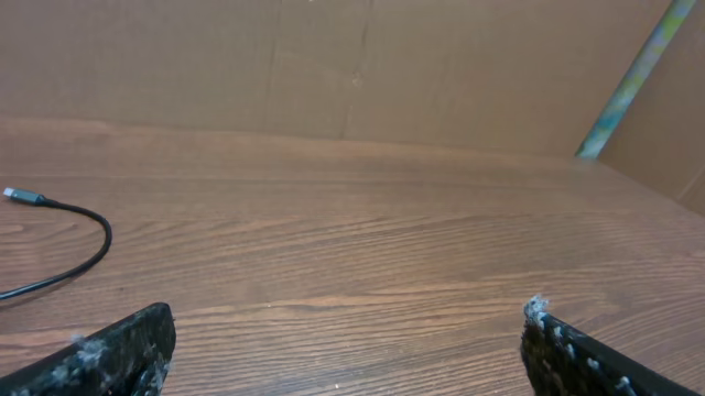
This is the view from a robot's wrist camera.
> Checking: how far is the surface at (685, 248) from my camera right now in mm? Just the number.
604
> Is the surface at (205, 244) further back in the scene than the surface at (152, 289)?
yes
> What's the straight distance from the surface at (152, 289) over to the surface at (205, 244) in mm? Just the number.
68
> Could you estimate how far the surface at (343, 356) is from the camera in mm? Just the number.
279
> How far from the camera would you say the surface at (429, 79) is in mm? Just the number.
660
> I need the actual distance from the surface at (343, 356) to the surface at (354, 328), not the on-screen one. Use mm. Just the number.
31
> Distance of the surface at (354, 328) from the lens in mm? Just the number.
305
> depth of the surface at (88, 128)
Use mm. Just the number.
484
